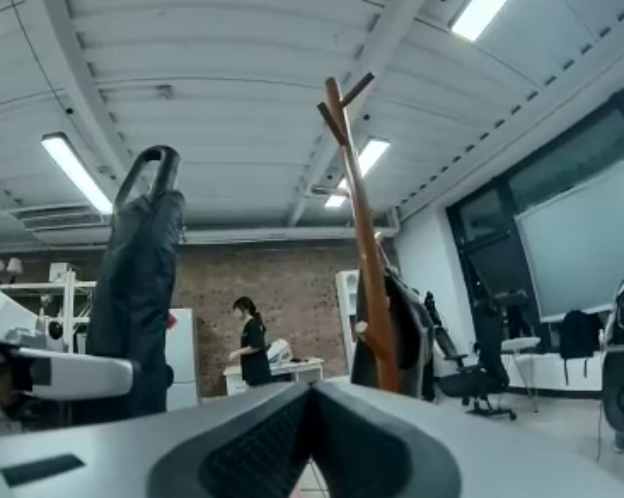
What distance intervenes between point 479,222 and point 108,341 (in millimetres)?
3469

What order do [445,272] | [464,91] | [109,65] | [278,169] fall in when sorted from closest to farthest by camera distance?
[109,65] → [464,91] → [278,169] → [445,272]

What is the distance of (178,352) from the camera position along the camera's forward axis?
2335 millimetres

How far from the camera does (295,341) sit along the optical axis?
3179 mm

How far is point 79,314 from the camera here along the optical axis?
250.3 cm

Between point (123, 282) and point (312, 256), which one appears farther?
point (312, 256)

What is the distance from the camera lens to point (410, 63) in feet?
4.969

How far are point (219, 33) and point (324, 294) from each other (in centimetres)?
301.4

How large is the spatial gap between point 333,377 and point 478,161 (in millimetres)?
3087

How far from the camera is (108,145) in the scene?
61.31 inches

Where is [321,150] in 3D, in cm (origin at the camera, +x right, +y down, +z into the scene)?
(8.3, -87.9, 222.0)

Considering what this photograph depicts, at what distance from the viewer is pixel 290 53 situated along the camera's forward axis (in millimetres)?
1397

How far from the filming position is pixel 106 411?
135 millimetres

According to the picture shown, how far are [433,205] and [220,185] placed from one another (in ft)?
8.534

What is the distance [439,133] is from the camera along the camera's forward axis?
223.0 centimetres

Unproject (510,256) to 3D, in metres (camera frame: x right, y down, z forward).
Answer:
(2.186, 0.075, 2.415)

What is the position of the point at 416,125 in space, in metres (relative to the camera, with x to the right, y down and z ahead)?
(0.950, -1.128, 2.118)

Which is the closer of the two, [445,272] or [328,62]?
[328,62]

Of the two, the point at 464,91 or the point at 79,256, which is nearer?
the point at 464,91

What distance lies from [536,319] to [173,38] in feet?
12.363

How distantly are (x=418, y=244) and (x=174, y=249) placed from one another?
3546mm

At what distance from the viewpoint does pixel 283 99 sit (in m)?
1.747

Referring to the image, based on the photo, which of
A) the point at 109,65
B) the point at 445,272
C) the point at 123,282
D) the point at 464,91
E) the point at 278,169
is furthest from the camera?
the point at 445,272
